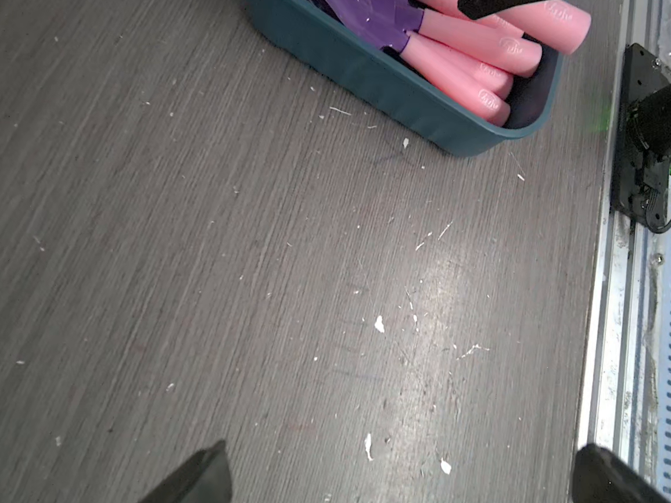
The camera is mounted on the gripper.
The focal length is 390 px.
- Side offset from my fingertips to the dark teal storage box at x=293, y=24 (cm)?
- 6.5 cm to the left.
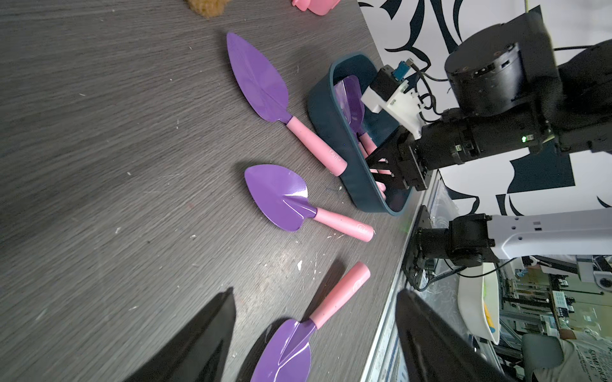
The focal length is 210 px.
- Side offset from my fingertips to the pink shovel handle at x=328, y=157 (cm)?
- 2.5 cm to the right.
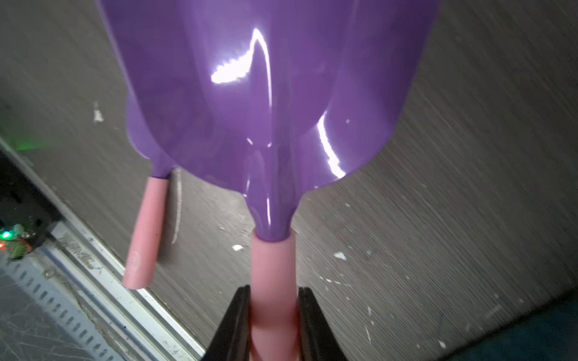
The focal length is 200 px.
- Side offset from my fingertips to the purple-bladed small shovel at x=143, y=250 (cm)?
- 13.0 cm to the left.
